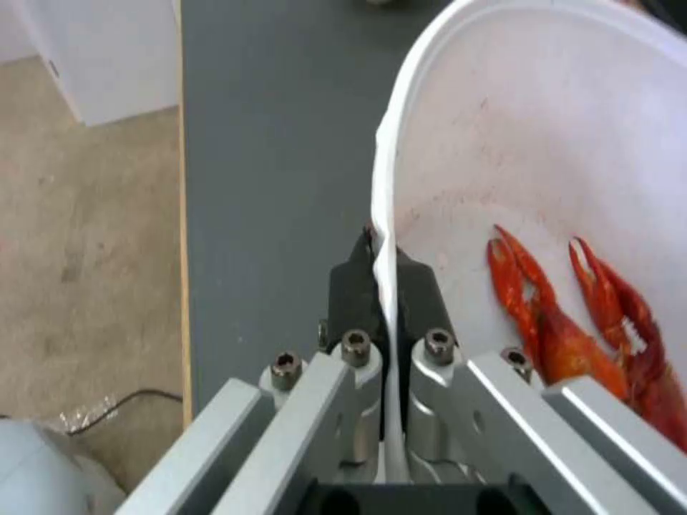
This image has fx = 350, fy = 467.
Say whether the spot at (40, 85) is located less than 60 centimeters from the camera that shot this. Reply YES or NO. NO.
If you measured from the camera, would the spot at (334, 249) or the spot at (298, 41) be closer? spot at (334, 249)
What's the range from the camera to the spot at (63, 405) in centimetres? 88.6
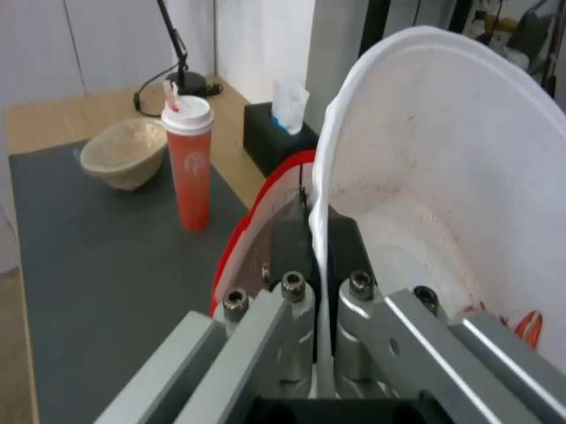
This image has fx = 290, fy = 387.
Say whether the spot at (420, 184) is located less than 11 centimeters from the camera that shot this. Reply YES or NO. NO.
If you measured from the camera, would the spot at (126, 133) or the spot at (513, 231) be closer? spot at (513, 231)
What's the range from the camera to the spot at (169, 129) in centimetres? 47.7
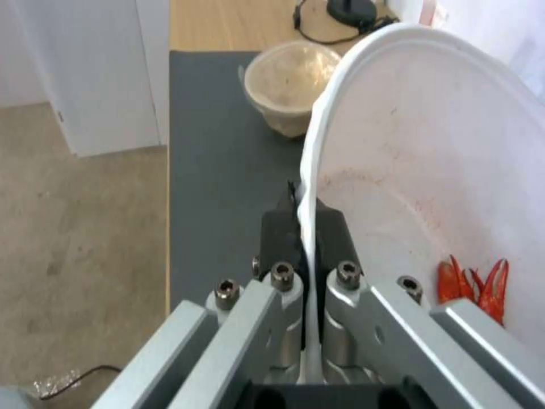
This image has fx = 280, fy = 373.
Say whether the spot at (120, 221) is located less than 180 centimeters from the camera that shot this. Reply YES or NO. YES.
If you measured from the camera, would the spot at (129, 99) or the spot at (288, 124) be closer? spot at (288, 124)
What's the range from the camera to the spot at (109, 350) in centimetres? 96.1
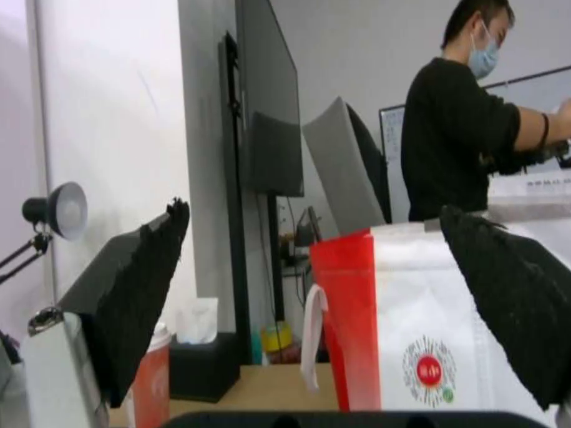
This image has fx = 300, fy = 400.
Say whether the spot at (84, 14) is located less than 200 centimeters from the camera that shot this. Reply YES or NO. YES.
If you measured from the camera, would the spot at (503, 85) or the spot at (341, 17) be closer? spot at (503, 85)
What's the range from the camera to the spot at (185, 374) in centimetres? 75.6
